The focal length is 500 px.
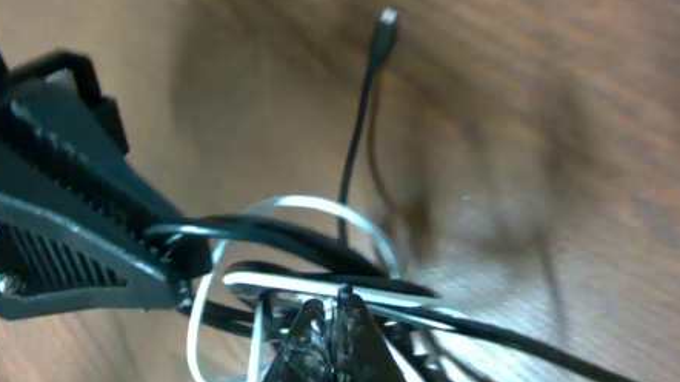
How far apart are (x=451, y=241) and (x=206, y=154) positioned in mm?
170

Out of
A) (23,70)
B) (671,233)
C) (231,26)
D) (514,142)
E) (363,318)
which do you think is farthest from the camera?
(231,26)

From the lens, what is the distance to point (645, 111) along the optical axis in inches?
8.34

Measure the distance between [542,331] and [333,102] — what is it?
0.16 metres

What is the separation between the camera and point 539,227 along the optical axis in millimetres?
230

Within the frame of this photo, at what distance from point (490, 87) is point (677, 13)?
0.08 metres

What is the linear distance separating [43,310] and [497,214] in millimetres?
189

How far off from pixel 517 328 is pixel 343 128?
0.13m

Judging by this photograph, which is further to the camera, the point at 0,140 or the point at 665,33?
the point at 665,33

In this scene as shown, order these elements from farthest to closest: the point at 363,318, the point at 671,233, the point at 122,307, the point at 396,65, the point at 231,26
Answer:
the point at 231,26, the point at 396,65, the point at 671,233, the point at 122,307, the point at 363,318

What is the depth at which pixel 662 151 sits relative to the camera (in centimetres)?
20.8

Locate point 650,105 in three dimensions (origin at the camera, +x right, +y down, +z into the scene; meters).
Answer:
(0.129, -0.036, 0.211)

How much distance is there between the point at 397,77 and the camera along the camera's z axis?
0.27 metres

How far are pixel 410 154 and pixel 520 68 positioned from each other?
2.64 inches

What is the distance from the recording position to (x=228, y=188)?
31.7 cm

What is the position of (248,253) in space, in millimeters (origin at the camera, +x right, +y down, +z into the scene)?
(-56, 38, 303)

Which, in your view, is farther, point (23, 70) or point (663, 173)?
point (663, 173)

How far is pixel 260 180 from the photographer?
30.5 centimetres

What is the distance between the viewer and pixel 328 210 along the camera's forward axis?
0.901 ft

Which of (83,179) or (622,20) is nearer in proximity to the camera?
(83,179)

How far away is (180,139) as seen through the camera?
1.114ft

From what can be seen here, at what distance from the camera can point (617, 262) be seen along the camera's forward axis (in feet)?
0.70

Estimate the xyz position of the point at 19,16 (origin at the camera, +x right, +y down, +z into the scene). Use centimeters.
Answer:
(-30.5, -16.6, 45.1)
